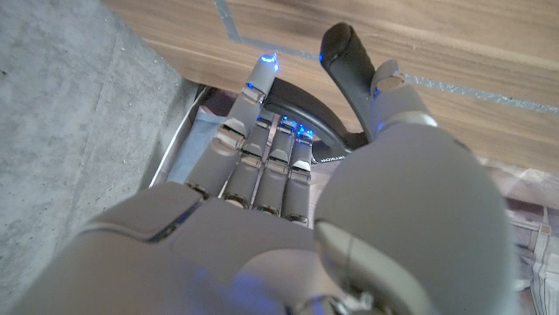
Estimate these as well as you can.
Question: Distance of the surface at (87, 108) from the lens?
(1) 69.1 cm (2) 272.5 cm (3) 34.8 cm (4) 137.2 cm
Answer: (3)

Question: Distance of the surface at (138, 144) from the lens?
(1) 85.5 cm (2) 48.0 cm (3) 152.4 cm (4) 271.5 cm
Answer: (2)

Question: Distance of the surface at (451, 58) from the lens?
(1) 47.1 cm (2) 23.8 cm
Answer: (2)

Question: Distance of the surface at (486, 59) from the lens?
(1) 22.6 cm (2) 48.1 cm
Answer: (1)

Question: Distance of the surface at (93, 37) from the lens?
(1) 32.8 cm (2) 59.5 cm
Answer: (1)

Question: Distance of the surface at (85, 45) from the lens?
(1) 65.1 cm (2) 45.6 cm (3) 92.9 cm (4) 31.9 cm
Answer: (4)

